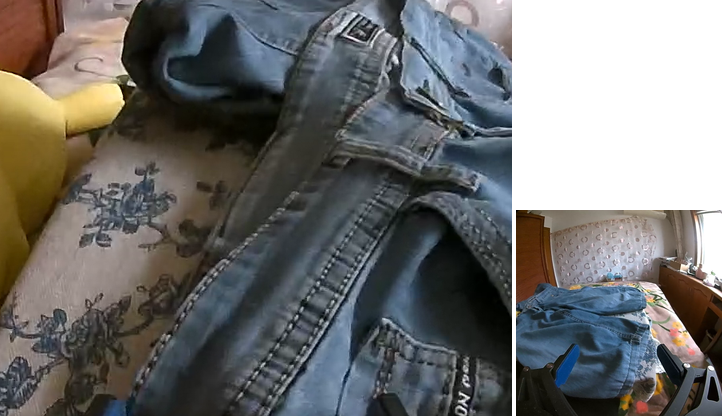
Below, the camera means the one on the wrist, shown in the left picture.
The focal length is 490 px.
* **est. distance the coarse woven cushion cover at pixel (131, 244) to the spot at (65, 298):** 3 cm
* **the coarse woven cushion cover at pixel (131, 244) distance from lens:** 17 cm
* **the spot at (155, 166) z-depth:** 21 cm
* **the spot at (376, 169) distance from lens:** 16 cm
